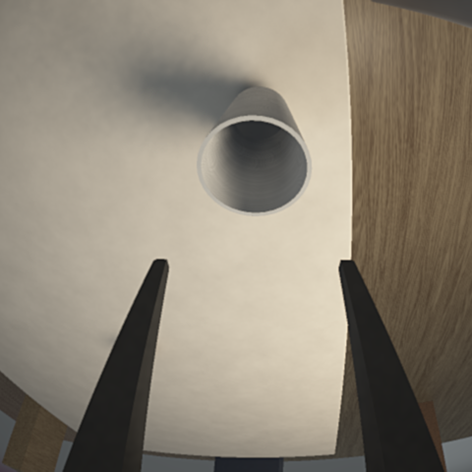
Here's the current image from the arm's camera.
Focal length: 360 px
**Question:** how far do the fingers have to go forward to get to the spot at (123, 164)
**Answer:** 0.216 m

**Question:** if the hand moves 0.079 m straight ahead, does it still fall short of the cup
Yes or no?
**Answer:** Yes

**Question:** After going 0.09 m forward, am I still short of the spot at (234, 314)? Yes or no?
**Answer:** Yes

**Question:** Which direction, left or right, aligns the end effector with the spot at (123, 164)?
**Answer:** Left

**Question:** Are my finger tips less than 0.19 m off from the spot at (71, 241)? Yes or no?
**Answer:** No

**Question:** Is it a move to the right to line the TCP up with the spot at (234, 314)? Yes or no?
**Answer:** No

